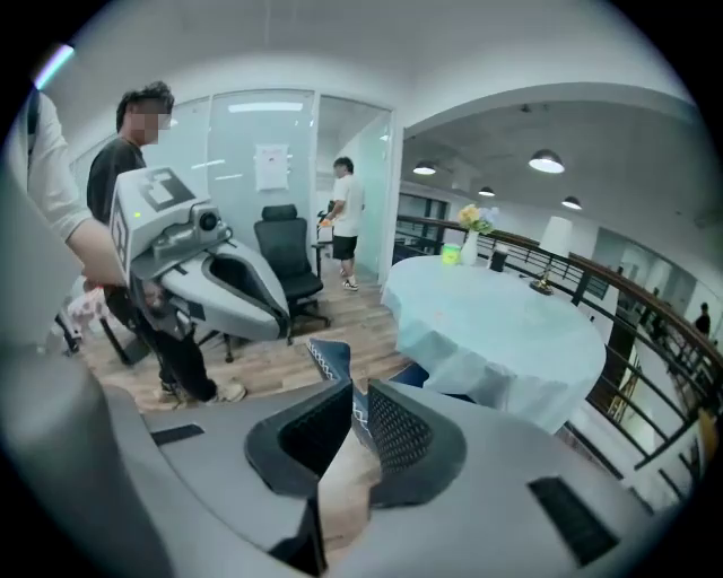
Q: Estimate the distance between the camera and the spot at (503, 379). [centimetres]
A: ~27.4 cm
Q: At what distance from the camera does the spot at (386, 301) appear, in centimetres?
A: ~60.9 cm
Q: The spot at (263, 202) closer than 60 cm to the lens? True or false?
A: False
